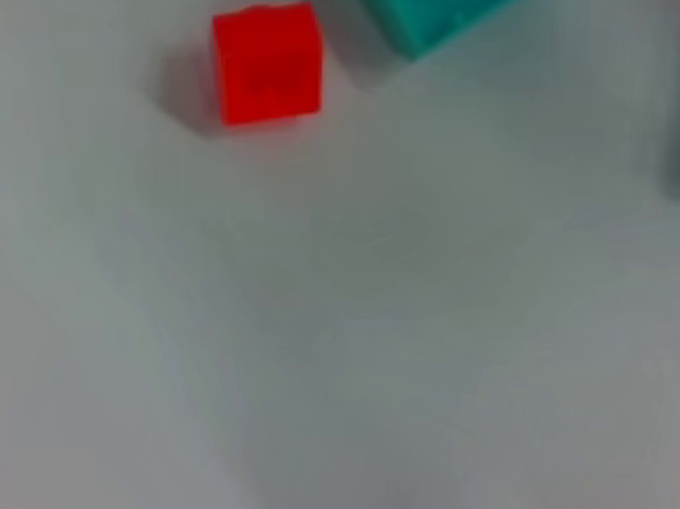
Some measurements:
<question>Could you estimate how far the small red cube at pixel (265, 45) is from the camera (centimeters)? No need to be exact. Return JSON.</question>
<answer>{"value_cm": 17}</answer>
